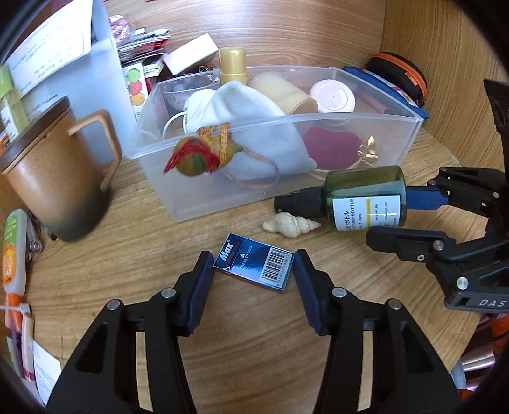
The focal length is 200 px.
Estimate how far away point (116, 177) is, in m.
0.183
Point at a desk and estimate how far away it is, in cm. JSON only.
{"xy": [254, 344], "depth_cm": 9.4}
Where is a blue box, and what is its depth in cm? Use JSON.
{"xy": [254, 266], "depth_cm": 11.8}
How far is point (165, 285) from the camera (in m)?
0.116
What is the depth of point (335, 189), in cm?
11.0
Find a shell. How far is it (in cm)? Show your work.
Location: (291, 224)
Edges: (287, 237), (294, 216)
Span in the image = sqrt((294 - 287)**2 + (237 - 216)**2) = 22 px
True span ~ 1.6 cm
Depth = focal length * true span / span in the image = 200 * 1.6 / 22 = 14.5 cm
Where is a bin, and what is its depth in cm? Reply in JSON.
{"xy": [204, 204], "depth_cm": 14.3}
